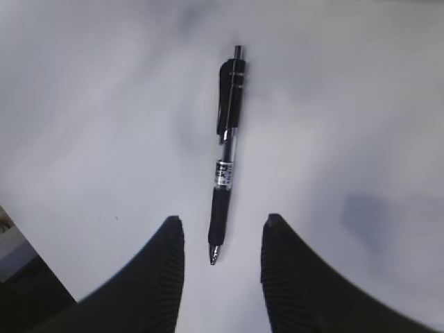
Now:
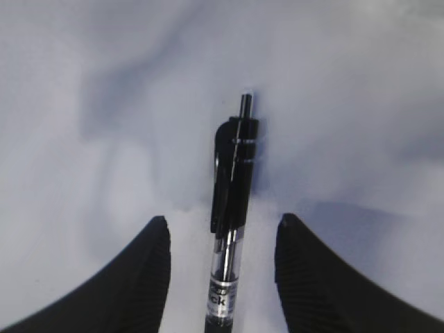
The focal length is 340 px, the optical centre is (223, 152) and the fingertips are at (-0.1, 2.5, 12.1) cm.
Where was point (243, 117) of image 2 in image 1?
[236, 58]
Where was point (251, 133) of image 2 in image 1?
[241, 69]
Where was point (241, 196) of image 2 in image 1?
[235, 108]
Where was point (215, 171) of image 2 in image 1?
[219, 94]
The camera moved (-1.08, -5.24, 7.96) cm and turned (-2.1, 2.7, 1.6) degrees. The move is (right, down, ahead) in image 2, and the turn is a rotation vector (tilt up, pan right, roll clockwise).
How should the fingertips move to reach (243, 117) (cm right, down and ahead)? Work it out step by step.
In image 1: (236, 58)
Lens distortion: small
With the camera's turn undone = (236, 58) rotated by (2.1, -2.7, -1.6) degrees = (217, 44)
Shift in y = 44 − 117 = -73 px
Pixels from centre = 44 − 152 = -108 px
Depth = (focal length × move down − pixels from centre × move ahead) / shift = (340 × (-5.24) − (-108) × 7.96) / (-73) = (-1781.6 − (-859.68)) / (-73) = -921.92 / (-73) = 12.6 cm
Right of the camera = (x − centre x) × depth / focal length = (243 − 223) × 12.6 / 340 = 0.7 cm
Down from the camera = (y − centre y) × depth / focal length = (117 − 152) × 12.6 / 340 = -1.3 cm
Offset = (right, down, depth) − fingertips = (0.7, -1.3, 12.6) − (-0.1, 2.5, 12.1) = (0.8, -3.8, 0.5) cm
Between the fingers? no
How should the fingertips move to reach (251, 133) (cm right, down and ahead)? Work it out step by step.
In image 1: (241, 69)
Lens distortion: small
With the camera's turn undone = (241, 69) rotated by (2.1, -2.7, -1.6) degrees = (223, 56)
Shift in y = 56 − 133 = -77 px
Pixels from centre = 56 − 152 = -96 px
Depth = (focal length × move down − pixels from centre × move ahead) / shift = (340 × (-5.24) − (-96) × 7.96) / (-77) = (-1781.6 − (-764.16)) / (-77) = -1017.44 / (-77) = 13.2 cm
Right of the camera = (x − centre x) × depth / focal length = (251 − 223) × 13.2 / 340 = 1.1 cm
Down from the camera = (y − centre y) × depth / focal length = (133 − 152) × 13.2 / 340 = -0.7 cm
Offset = (right, down, depth) − fingertips = (1.1, -0.7, 13.2) − (-0.1, 2.5, 12.1) = (1.2, -3.2, 1.1) cm
Between the fingers? no
